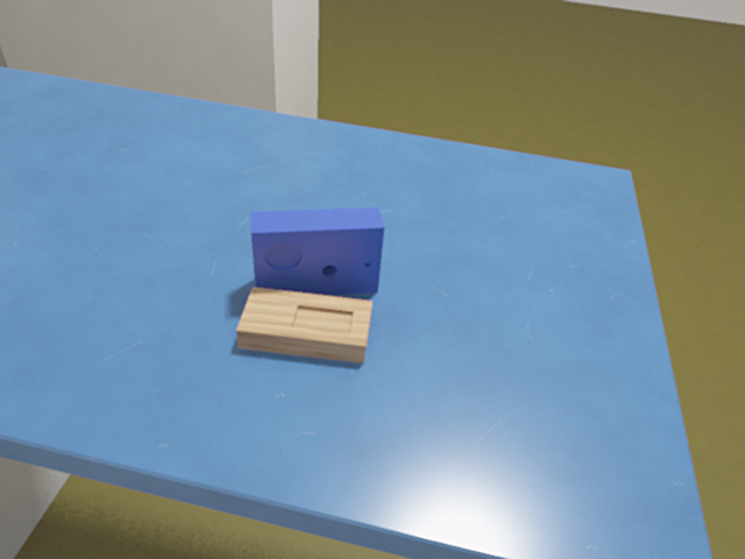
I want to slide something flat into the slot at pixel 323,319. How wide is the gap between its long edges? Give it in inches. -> About 1.0 in.
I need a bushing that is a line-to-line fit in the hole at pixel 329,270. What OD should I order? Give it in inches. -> About 0.5 in.
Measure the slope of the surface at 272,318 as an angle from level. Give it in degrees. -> About 0 deg.
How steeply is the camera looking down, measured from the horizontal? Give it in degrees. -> About 41 deg.
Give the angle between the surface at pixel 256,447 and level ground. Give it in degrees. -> About 0 deg.
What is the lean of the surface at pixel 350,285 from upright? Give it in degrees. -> About 0 deg.
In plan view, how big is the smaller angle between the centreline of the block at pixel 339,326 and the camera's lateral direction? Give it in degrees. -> About 6 deg.
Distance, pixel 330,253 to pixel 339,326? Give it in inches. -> About 2.5 in.
